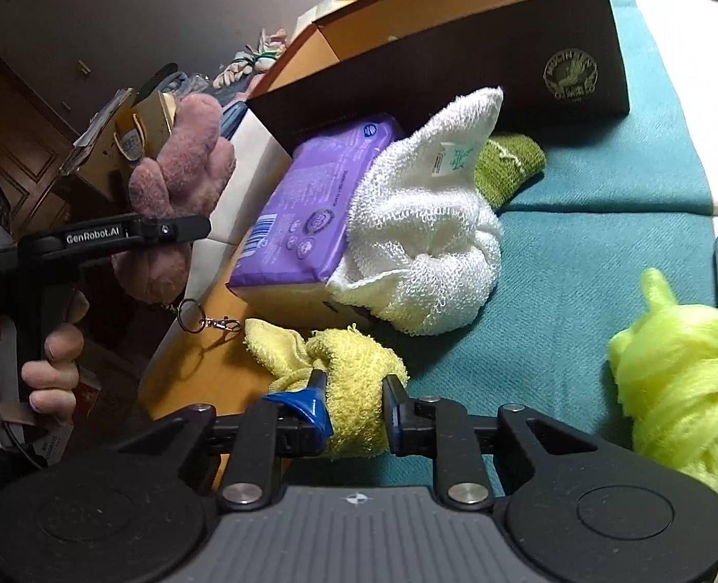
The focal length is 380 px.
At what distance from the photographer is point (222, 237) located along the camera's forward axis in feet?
1.549

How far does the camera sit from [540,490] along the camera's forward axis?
5.4 cm

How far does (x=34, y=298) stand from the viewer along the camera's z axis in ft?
0.615

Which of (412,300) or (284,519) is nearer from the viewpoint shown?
(284,519)

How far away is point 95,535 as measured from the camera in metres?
0.038

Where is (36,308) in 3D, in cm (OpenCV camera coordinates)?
(-21.4, 1.2, 19.0)

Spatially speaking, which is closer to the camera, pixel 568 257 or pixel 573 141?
pixel 568 257

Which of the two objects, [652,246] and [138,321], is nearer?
[652,246]

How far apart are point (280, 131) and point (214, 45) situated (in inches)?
31.97

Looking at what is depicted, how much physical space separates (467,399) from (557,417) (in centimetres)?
4.9

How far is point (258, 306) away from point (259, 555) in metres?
0.227

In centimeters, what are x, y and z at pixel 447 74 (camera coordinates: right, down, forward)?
(6.3, -15.5, 23.9)

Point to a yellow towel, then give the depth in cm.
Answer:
(353,362), 13.1 cm

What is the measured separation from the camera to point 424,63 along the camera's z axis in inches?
9.26

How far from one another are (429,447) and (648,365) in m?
0.090

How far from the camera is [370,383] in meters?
0.127

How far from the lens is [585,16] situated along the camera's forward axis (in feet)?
0.565

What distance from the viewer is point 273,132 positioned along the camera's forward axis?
13.42 inches
